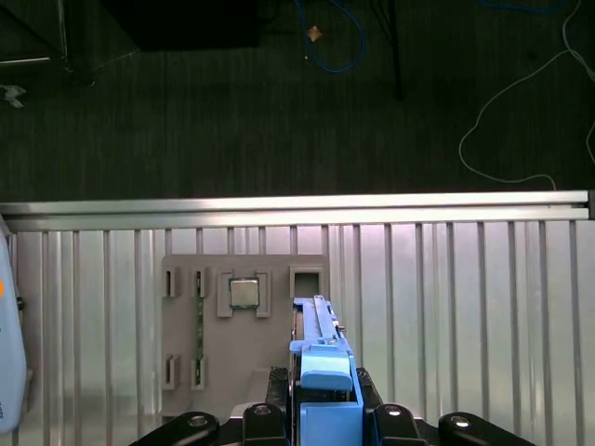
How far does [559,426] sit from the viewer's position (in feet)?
1.51

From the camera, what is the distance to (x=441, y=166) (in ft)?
4.28

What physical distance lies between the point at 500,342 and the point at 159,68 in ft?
4.33

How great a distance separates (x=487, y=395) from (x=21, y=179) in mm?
1507

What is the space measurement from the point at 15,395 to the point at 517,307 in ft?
2.02

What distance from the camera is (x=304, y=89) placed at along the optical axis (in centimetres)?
129.6

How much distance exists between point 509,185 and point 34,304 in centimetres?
140.7

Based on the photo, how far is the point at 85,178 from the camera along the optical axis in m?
1.28

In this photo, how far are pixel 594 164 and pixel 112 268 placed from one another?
1592 millimetres

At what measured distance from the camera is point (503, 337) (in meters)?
0.46

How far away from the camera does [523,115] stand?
1317 millimetres

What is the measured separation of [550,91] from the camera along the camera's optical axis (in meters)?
1.32

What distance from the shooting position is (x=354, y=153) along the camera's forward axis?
129.5 cm

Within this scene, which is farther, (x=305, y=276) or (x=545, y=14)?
(x=545, y=14)

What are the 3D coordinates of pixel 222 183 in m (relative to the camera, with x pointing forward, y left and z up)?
(1.285, 0.261, 0.153)

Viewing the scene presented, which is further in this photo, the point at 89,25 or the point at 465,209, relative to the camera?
the point at 89,25

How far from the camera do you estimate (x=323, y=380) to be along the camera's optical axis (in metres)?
0.12

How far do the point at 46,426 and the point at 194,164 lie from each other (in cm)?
95.2

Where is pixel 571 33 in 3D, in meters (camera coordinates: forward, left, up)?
(1.330, -1.000, 0.707)

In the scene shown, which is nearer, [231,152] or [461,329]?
[461,329]

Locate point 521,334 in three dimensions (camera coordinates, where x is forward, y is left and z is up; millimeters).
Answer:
(464, -285, -136)
